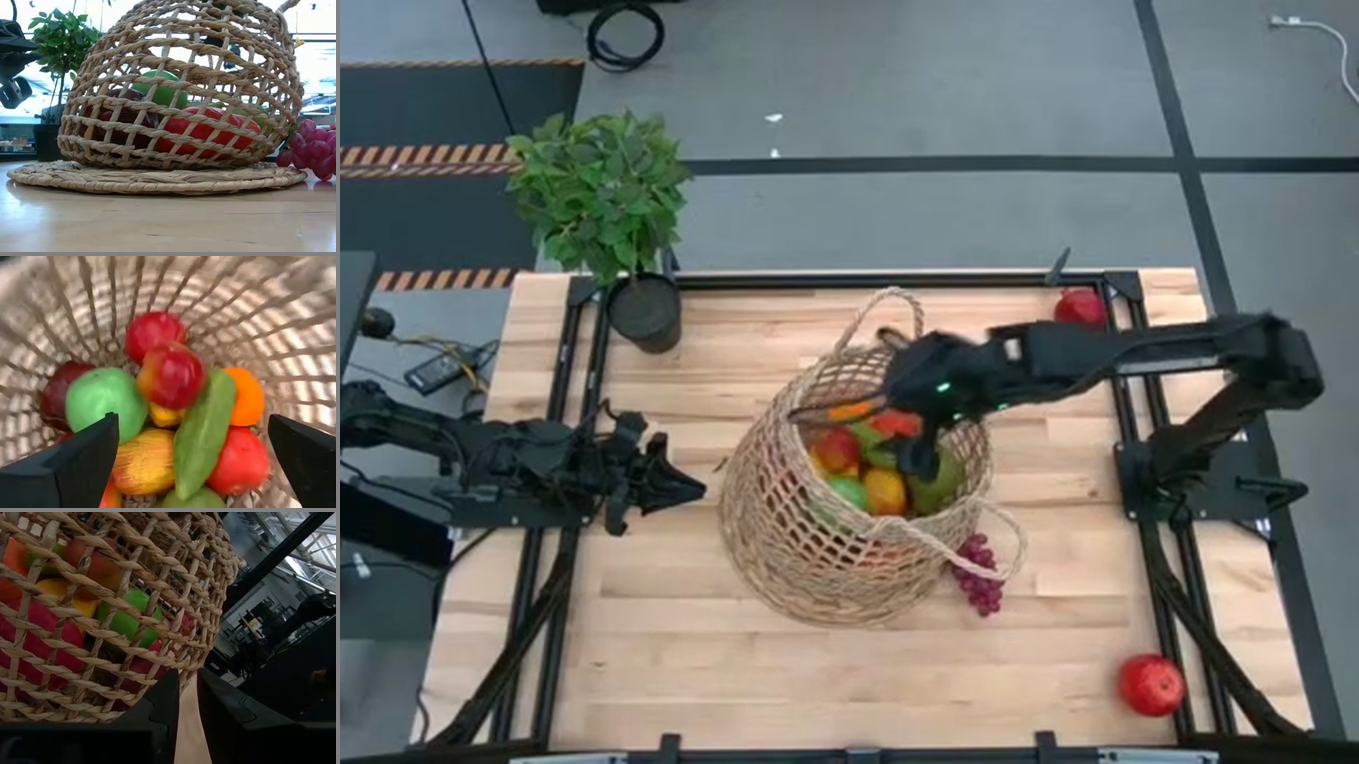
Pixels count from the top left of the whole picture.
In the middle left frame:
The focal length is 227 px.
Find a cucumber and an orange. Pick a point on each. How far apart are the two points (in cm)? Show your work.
Cucumber: at (200, 434), depth ≈ 20.4 cm
Orange: at (248, 396), depth ≈ 25.2 cm
Offset across the image ≈ 6.6 cm
Depth offset = 25.2 - 20.4 = 4.8 cm
Straight-line distance = sqrt(offset across the image^2 + depth offset^2) = sqrt(6.6^2 + 4.8^2) = 8.2 cm
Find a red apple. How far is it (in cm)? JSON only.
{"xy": [171, 375], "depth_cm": 18.7}
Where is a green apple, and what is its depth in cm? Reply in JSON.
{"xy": [103, 400], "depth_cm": 21.0}
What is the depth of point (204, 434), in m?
0.205
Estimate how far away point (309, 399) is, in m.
0.231
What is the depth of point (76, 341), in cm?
30.0
